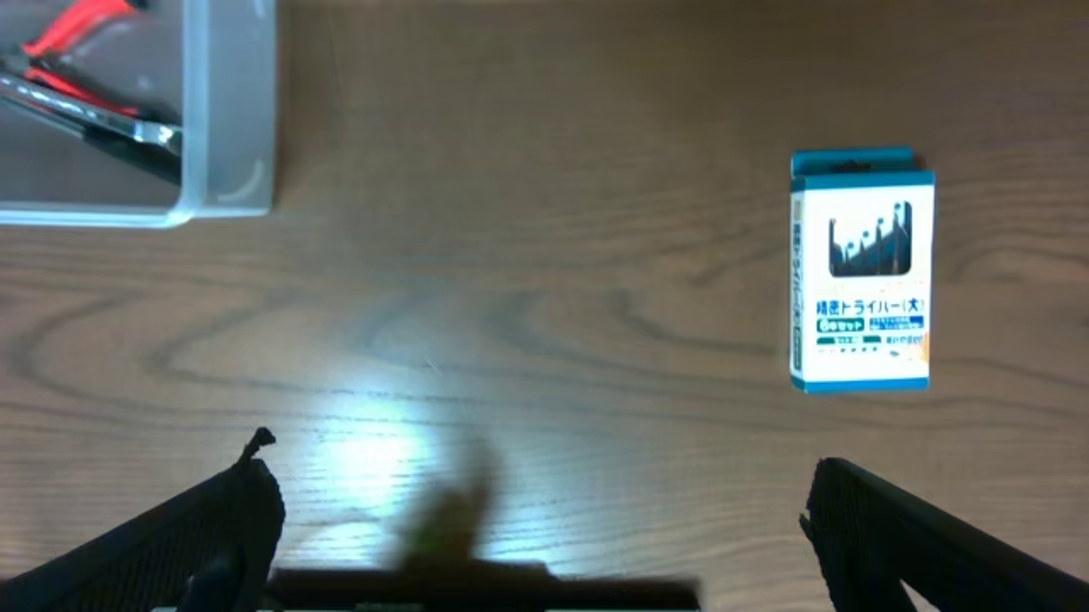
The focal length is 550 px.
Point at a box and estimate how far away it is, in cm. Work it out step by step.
Position in the image: (860, 187)
Edges: (860, 390), (864, 151)
Size in pixels = sqrt((864 - 860)**2 + (390 - 151)**2) = 239 px
Actual size ~ 14.8 cm
Depth = focal length * actual size / size in pixels = 550 * 14.8 / 239 = 34.1 cm
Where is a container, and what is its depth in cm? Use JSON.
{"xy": [58, 181], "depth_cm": 35.7}
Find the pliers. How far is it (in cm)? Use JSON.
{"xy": [46, 90], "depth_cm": 34.0}
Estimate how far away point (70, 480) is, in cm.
38.0
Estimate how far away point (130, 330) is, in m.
0.368
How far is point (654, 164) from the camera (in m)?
0.347
